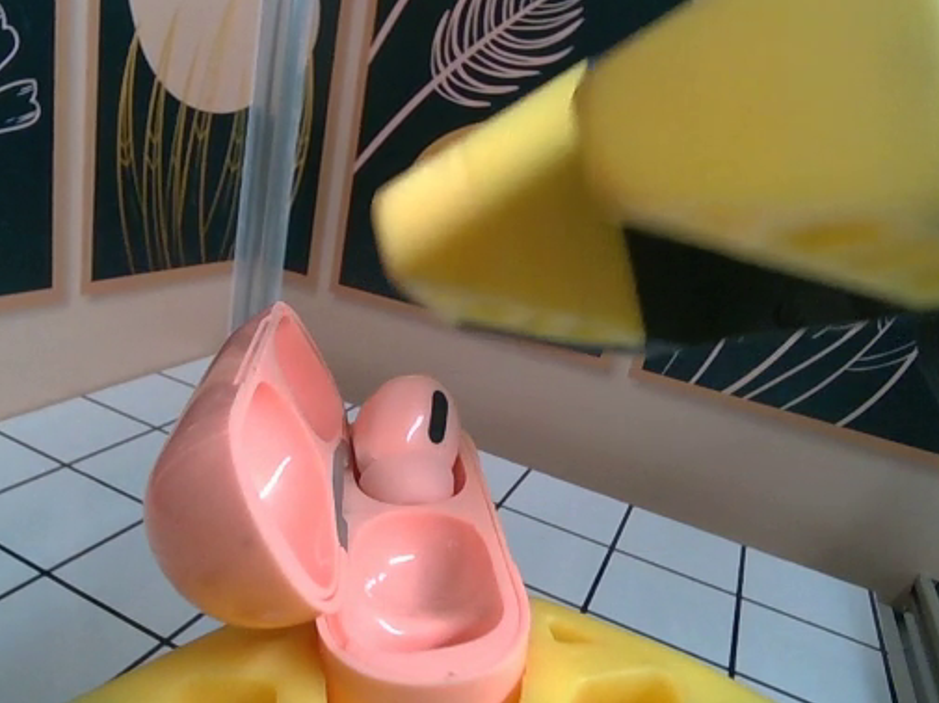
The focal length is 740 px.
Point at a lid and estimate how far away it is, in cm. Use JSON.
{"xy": [246, 480], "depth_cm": 6.6}
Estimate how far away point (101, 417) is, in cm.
67.6
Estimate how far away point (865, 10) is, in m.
0.069
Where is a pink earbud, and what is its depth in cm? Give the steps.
Location: (408, 424)
Endpoints: (352, 439), (458, 439)
Apparent size = 458 - 352 = 106 px
Actual size ≈ 1.4 cm
Distance = focal length · actual size / apparent size = 740 · 1.4 / 106 = 9.8 cm
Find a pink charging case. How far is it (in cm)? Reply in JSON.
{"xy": [266, 534], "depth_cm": 6.6}
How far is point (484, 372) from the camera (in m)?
0.795
